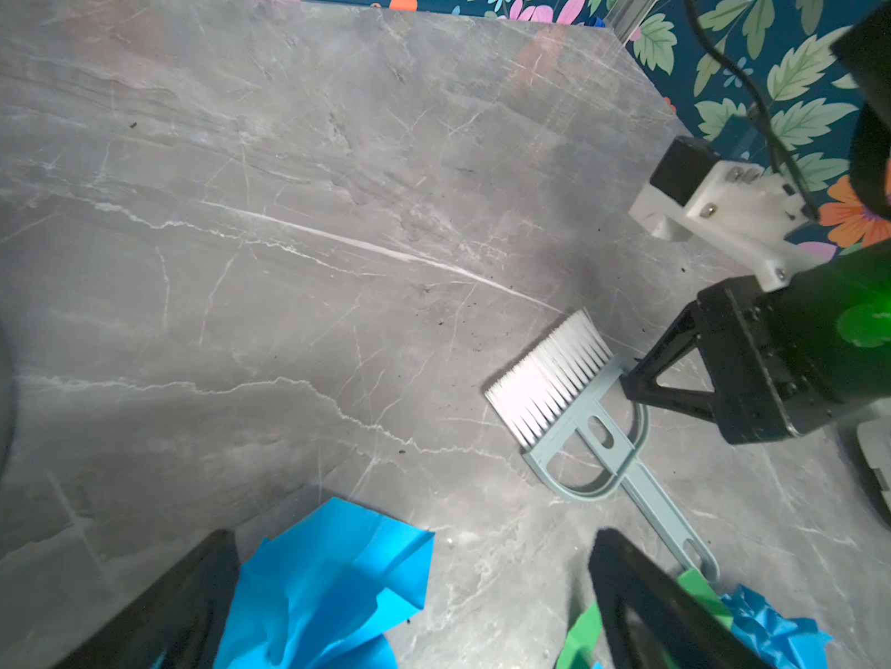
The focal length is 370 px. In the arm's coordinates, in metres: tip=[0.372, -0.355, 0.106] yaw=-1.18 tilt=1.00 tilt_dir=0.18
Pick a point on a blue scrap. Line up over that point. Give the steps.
Blue scrap: at (327, 573)
Where the gripper would land: (353, 557)
Offset right in the image ≈ -0.010 m
Offset up in the image ≈ -0.007 m
Image right, in the arm's axes = (cos(yaw), sin(yaw)) = (cos(-1.18), sin(-1.18)) = (0.381, -0.925)
Image up, in the arm's axes = (-sin(yaw), cos(yaw)) = (0.925, 0.381)
Move = offset right × image right + offset up × image up = -0.010 × (0.381, -0.925) + (-0.007) × (0.925, 0.381) = (-0.010, 0.007) m
Goal = tip + move = (0.372, -0.355) + (-0.010, 0.007) = (0.362, -0.348) m
Length of the move = √((-0.010)² + 0.007²) = 0.012 m
Lined up before moving (within 0.02 m)? 0.012 < 0.02, so yes
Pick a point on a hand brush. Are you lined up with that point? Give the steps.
Hand brush: at (553, 393)
Where the gripper would land: (353, 557)
Offset right in the image ≈ 0.122 m
Offset up in the image ≈ 0.085 m
Image right, in the arm's axes = (cos(yaw), sin(yaw)) = (cos(-1.18), sin(-1.18)) = (0.381, -0.925)
Image up, in the arm's axes = (-sin(yaw), cos(yaw)) = (0.925, 0.381)
Move = offset right × image right + offset up × image up = 0.122 × (0.381, -0.925) + 0.085 × (0.925, 0.381) = (0.125, -0.080) m
Goal = tip + move = (0.372, -0.355) + (0.125, -0.080) = (0.497, -0.435) m
Length of the move = √(0.125² + (-0.080)²) = 0.148 m
Lined up (within 0.02 m)? 0.148 ≥ 0.02, so no
